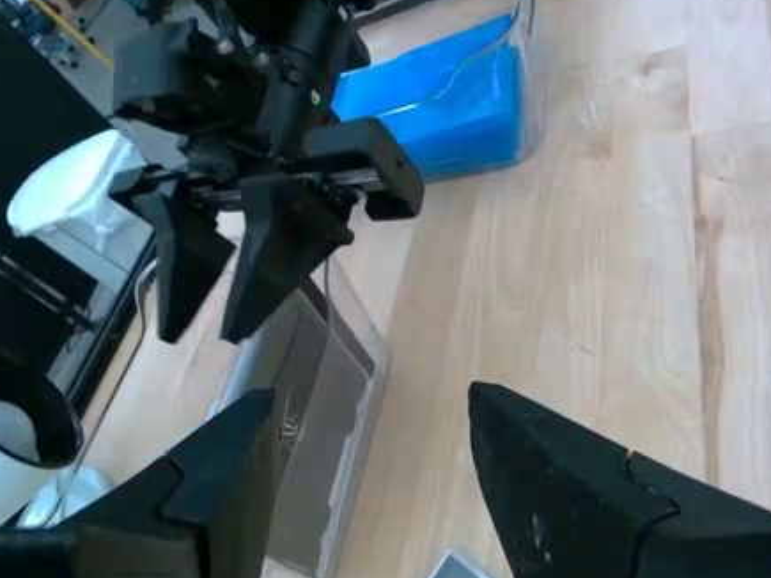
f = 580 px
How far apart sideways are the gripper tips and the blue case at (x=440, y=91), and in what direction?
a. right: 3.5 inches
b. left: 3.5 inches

a

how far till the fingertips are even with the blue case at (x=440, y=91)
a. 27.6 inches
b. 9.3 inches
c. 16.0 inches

c

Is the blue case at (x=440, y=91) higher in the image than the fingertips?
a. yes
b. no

a

